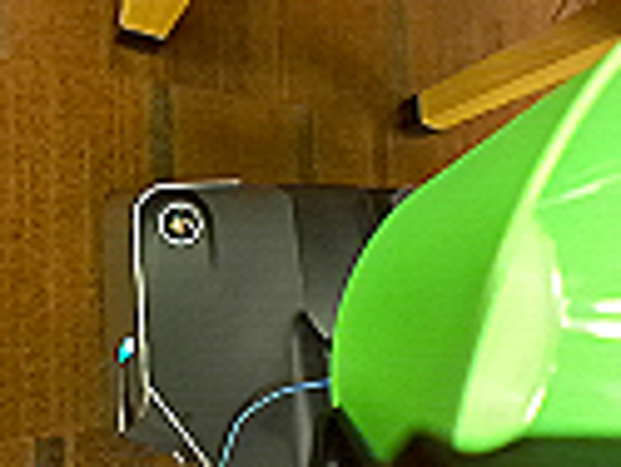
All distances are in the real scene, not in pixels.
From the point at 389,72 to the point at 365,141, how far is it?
0.209 m

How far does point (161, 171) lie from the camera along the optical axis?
84.7 centimetres

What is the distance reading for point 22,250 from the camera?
714 mm

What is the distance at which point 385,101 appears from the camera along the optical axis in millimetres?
1158

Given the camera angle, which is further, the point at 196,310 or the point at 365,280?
the point at 196,310

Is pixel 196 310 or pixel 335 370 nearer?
pixel 335 370

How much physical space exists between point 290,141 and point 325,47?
0.852 feet

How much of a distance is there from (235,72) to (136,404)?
70.0 centimetres

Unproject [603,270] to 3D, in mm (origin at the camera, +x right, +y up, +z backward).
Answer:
(112, -14, -183)

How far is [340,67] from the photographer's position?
3.590 ft

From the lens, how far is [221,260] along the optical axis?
0.582 m

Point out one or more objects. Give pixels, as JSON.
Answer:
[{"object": "green bowl", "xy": [514, 250]}]

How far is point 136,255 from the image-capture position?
1.736 feet

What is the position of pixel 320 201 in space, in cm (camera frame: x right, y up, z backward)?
(1.5, 5.3, -74.1)

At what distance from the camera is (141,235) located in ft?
1.752

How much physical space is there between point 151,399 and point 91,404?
1.060ft

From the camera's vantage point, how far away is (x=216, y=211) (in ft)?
1.949

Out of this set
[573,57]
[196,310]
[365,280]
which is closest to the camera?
[365,280]
